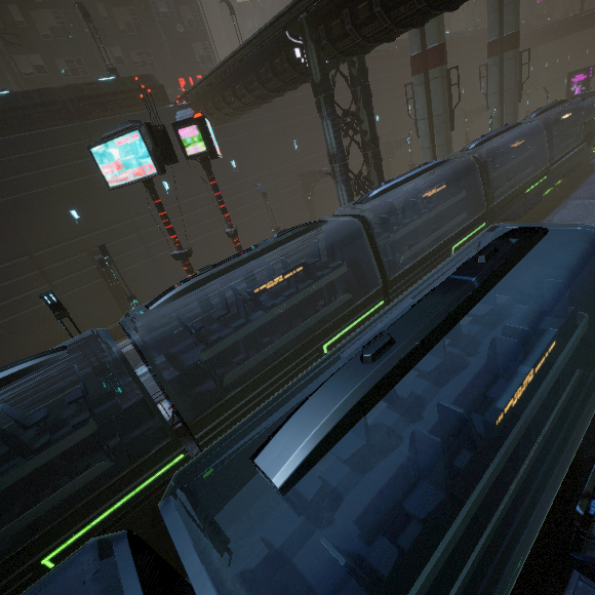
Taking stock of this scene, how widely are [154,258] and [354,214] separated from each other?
1723cm

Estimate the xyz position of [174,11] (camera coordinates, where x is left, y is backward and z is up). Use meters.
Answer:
(11.13, -30.87, 26.06)

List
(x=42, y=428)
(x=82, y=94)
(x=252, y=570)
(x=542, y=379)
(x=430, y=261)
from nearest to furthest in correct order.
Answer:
(x=252, y=570) → (x=542, y=379) → (x=42, y=428) → (x=430, y=261) → (x=82, y=94)

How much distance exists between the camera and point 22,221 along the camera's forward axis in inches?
772

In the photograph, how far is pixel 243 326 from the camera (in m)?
9.93

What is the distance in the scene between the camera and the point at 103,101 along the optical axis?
21.2 m

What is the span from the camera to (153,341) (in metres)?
18.8

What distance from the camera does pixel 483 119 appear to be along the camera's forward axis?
1890 inches

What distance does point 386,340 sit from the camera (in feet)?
12.6

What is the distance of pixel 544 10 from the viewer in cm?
7511

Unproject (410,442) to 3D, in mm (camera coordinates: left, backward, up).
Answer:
(-1393, -3938, -1781)

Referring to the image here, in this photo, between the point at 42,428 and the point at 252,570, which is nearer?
the point at 252,570

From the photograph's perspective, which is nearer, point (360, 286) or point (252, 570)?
point (252, 570)

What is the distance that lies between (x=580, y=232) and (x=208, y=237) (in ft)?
78.2

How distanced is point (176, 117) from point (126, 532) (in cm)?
1266

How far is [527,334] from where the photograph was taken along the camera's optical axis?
484cm

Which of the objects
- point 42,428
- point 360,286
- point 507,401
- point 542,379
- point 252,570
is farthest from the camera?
point 360,286

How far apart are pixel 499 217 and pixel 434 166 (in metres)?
5.55

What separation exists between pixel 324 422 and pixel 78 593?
405 inches

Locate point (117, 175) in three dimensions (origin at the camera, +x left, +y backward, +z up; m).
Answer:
(6.30, -11.84, 4.25)

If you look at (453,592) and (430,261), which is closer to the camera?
(453,592)

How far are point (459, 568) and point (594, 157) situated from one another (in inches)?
1548

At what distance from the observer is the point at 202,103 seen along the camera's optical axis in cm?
2226
